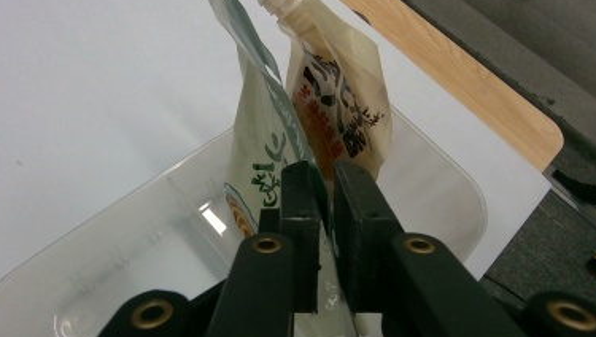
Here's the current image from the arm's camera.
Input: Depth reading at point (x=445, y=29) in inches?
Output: The camera's distance to point (x=445, y=29) comes out to 53 inches.
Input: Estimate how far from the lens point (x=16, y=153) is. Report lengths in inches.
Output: In camera coordinates, point (x=16, y=153) has a depth of 10 inches.
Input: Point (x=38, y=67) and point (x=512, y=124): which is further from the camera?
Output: Comparing point (x=512, y=124) and point (x=38, y=67), the more distant object is point (x=512, y=124).
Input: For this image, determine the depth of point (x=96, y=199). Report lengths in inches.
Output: The scene depth at point (x=96, y=199) is 10 inches.
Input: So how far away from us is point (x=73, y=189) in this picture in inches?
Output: From where the picture was taken, point (x=73, y=189) is about 10 inches away.
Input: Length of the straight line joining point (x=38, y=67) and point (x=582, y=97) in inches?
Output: Point (x=582, y=97) lies at a distance from point (x=38, y=67) of about 64 inches.
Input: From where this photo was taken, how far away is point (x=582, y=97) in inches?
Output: Seen from the camera, point (x=582, y=97) lies at a depth of 51 inches.
